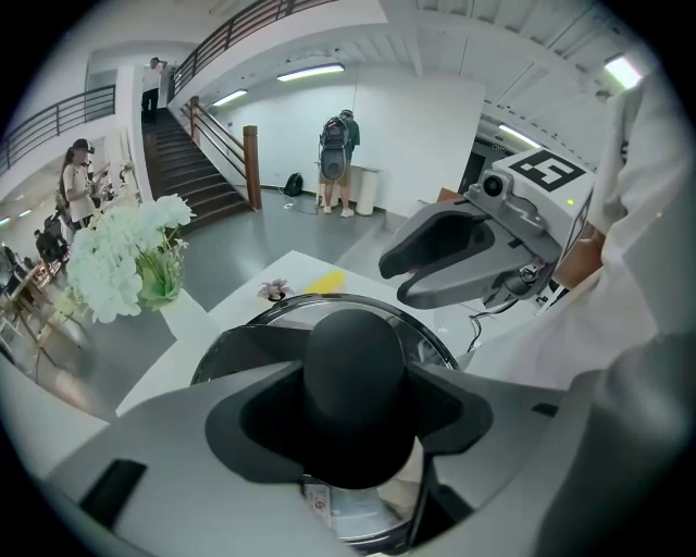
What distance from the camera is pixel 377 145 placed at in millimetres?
2213

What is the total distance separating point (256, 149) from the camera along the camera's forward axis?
1.802 m

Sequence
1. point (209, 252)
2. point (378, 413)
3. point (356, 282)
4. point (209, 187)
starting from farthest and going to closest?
1. point (209, 187)
2. point (209, 252)
3. point (356, 282)
4. point (378, 413)

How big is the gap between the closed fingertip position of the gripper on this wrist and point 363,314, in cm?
3.0

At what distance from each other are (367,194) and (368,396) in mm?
2710

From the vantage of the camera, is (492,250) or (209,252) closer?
(492,250)

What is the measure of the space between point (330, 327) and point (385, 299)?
17.56 inches

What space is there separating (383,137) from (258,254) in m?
2.562

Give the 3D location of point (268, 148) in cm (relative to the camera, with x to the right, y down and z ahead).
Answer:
(-182.1, -292.1, 280.0)

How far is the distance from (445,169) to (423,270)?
9.773 feet

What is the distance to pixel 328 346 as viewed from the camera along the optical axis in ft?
0.334

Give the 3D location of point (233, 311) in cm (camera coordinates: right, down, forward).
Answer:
(-33.5, 8.7, 40.6)

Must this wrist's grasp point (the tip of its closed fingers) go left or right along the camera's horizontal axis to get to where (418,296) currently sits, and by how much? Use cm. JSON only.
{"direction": "right", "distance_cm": 3.5}

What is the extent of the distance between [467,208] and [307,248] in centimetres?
168.3

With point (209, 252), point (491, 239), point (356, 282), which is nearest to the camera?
point (491, 239)

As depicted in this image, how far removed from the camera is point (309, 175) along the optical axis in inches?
114.83

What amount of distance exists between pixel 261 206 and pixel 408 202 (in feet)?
8.093

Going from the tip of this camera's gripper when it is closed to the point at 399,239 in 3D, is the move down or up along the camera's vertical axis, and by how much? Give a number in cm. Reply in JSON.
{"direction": "up", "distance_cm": 8.7}

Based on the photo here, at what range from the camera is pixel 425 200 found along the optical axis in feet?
8.025

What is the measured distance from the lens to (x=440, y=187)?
2.238m

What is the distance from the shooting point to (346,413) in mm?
77

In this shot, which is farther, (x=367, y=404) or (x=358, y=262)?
(x=358, y=262)

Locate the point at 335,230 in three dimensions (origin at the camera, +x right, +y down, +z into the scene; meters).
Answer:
(-0.201, -0.661, 2.056)

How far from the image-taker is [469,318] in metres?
1.545

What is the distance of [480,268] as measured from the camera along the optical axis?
3.58 inches

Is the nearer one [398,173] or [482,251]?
[482,251]

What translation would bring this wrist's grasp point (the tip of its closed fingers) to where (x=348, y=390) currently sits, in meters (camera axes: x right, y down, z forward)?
(-0.009, 0.010, -0.024)
